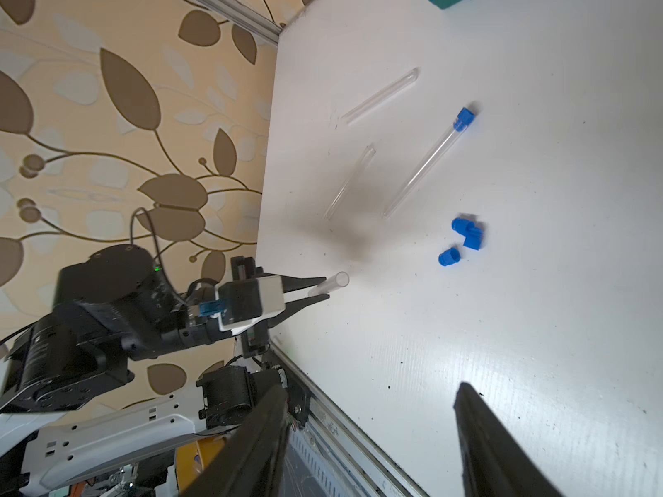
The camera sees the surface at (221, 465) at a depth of 2.7 in.
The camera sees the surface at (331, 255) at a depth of 18.9 in.
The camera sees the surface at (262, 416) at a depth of 3.2 in.
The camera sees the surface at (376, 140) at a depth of 16.0 in.
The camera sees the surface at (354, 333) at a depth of 16.6 in.
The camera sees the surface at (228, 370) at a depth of 21.6 in.
